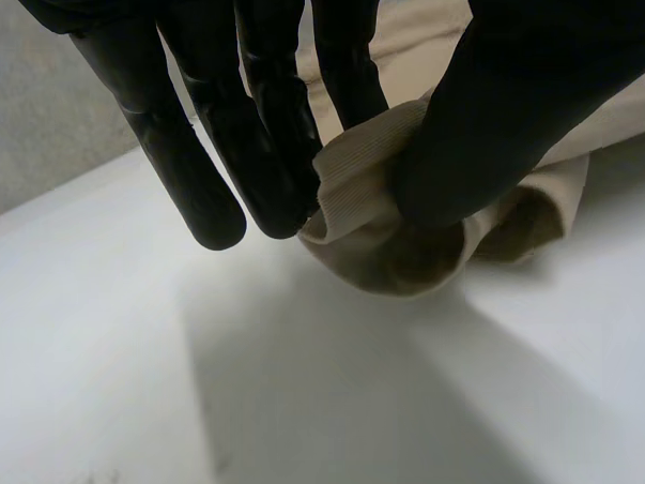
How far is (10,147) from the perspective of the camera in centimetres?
56.6

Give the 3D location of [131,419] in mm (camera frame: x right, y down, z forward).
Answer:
(-70, 65, 153)

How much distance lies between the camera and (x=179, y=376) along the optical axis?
16.4 centimetres

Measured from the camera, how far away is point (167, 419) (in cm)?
14.8

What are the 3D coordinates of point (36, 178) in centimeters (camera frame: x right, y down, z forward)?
(-40.1, -9.0, 59.1)

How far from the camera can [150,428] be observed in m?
0.147

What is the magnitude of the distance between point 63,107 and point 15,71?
0.207 ft

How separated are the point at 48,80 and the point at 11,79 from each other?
0.041 m

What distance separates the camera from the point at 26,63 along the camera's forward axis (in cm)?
53.9

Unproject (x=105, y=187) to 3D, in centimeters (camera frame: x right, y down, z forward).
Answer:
(-23.8, -5.9, 46.2)

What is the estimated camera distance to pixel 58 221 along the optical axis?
15.95 inches

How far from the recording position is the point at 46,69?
549 mm

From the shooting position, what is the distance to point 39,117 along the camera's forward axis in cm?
56.5

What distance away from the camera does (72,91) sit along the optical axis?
56.8cm
